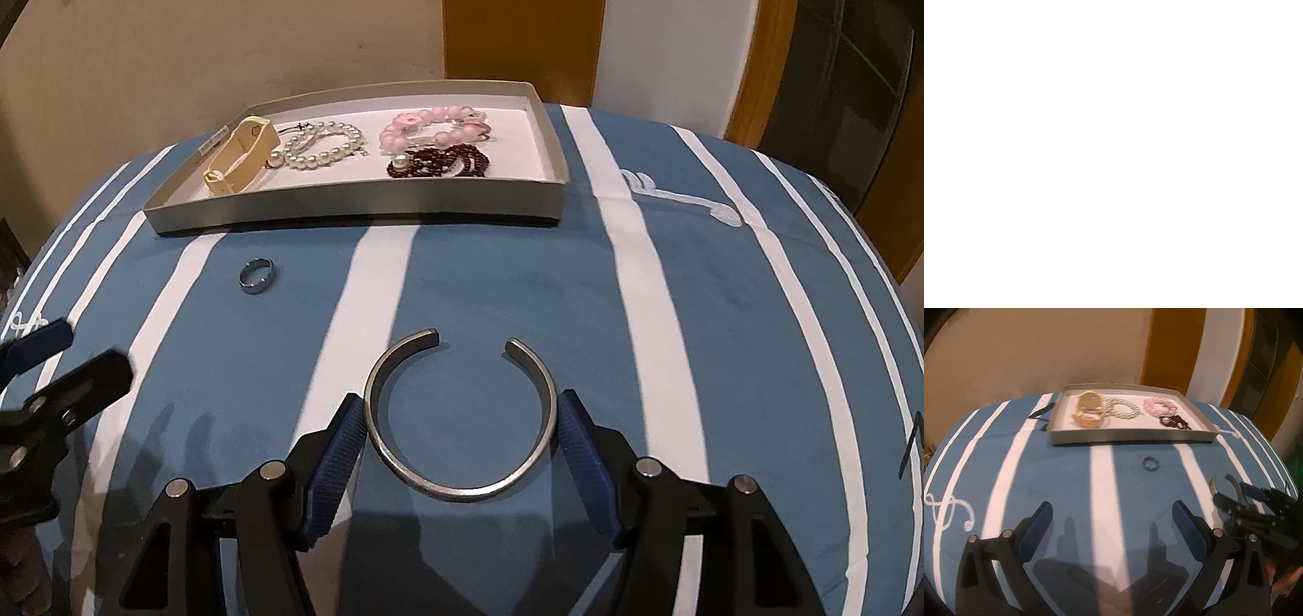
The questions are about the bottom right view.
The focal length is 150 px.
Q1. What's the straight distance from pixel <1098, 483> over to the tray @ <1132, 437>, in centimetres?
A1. The distance is about 8.5 cm.

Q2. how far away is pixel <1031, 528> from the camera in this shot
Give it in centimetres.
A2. Roughly 7.2 cm from the viewpoint.

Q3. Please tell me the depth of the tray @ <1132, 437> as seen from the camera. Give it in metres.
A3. Approximately 0.205 m.

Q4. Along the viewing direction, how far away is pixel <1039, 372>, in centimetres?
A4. Its depth is about 31.2 cm.

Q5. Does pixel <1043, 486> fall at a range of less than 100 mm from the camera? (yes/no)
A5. no

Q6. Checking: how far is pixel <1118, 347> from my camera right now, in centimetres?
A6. 29.5 cm or so.

